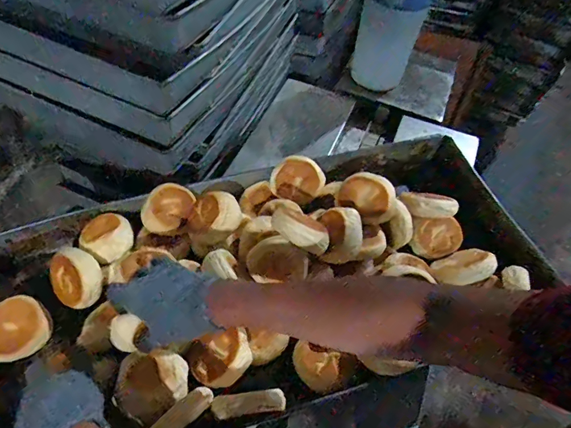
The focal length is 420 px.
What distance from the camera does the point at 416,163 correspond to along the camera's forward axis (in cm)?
79.0

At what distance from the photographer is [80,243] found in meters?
0.626

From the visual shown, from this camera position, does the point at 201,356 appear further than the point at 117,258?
No

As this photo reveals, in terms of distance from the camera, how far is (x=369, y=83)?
3.403ft

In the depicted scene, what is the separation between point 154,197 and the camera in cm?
66.4

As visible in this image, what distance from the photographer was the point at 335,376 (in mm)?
562

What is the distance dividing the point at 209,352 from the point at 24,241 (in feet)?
1.212

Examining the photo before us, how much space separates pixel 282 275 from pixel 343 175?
34.2 cm

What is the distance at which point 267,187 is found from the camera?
726 millimetres

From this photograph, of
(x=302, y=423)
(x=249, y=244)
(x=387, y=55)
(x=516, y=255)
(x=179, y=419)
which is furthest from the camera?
(x=387, y=55)

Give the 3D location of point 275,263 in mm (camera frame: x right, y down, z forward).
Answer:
(-14, 70, 592)

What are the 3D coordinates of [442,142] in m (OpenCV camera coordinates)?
(0.282, -0.129, 0.760)

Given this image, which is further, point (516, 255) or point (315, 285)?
point (516, 255)

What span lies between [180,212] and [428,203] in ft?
1.317

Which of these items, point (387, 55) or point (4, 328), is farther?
point (387, 55)

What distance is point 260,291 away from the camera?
1.940ft

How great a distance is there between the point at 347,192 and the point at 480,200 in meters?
0.262

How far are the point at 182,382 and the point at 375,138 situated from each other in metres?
0.692

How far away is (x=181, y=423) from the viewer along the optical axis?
1.626 ft

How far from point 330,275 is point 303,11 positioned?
854mm

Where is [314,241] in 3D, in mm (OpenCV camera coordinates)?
(40, 37, 568)

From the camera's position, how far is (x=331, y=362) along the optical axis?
565 millimetres

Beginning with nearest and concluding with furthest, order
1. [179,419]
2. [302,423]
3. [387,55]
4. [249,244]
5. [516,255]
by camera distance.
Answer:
[179,419]
[302,423]
[249,244]
[516,255]
[387,55]
